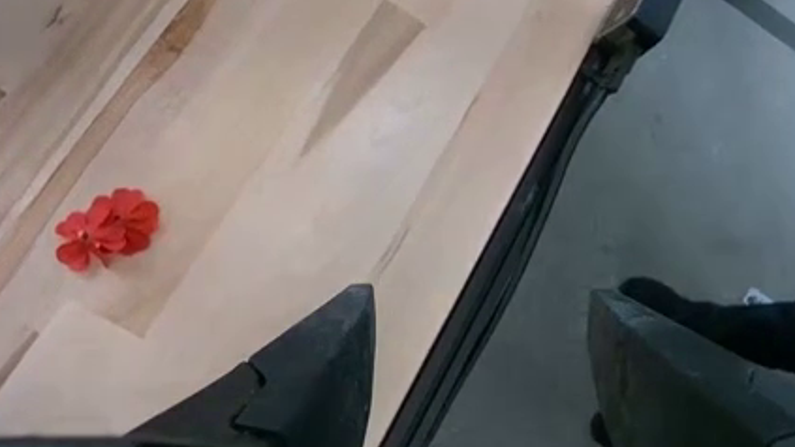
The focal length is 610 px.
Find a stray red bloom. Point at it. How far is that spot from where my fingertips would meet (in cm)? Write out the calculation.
Where the fingertips would meet: at (490, 319), depth ~ 11.0 cm
Stray red bloom: at (106, 230), depth ~ 31.7 cm
Ahead = object depth - fingertip depth = 31.7 - 11.0 = 20.7 cm
Right of the fingertips ~ -18.2 cm
Down from the fingertips ~ -1.0 cm
Total distance = sqrt(ahead**2 + right**2 + down**2) = sqrt(20.7**2 + (-18.2)**2 + (-1.0)**2) = 27.6 cm
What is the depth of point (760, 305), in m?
1.076
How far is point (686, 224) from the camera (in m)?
1.371
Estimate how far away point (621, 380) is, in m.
0.091
